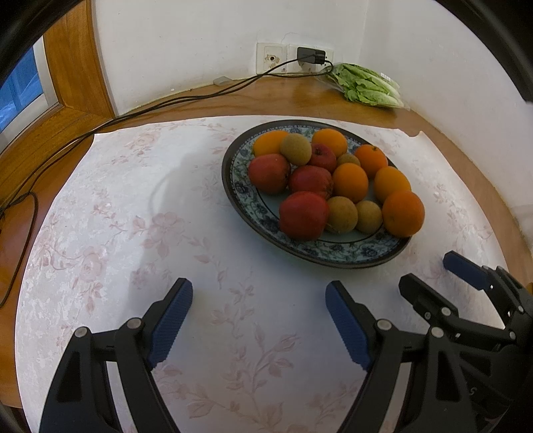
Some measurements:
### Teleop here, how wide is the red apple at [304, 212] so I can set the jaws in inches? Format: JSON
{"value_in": 1.2}

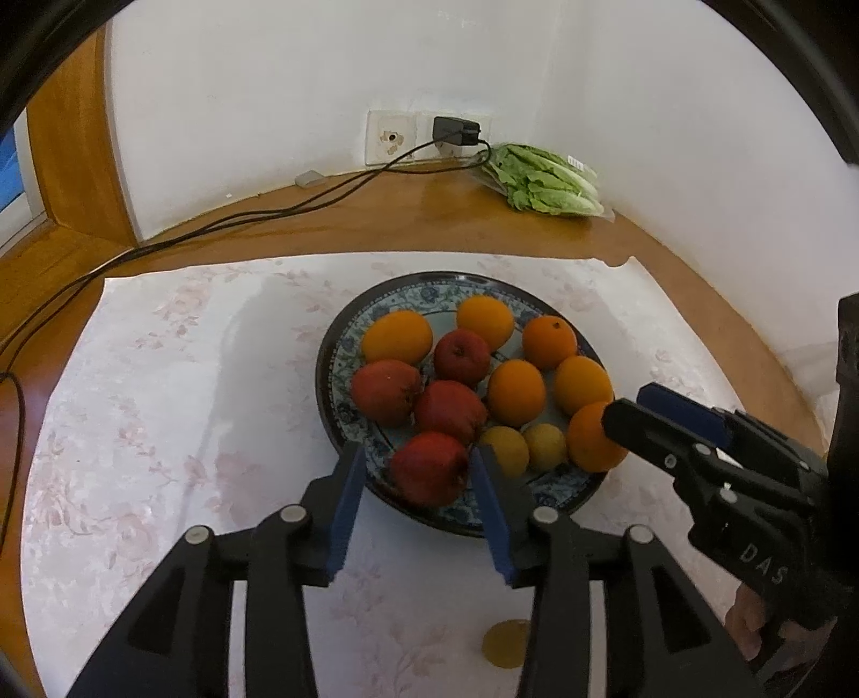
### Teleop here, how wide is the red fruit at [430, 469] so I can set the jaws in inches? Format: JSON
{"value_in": 1.2}

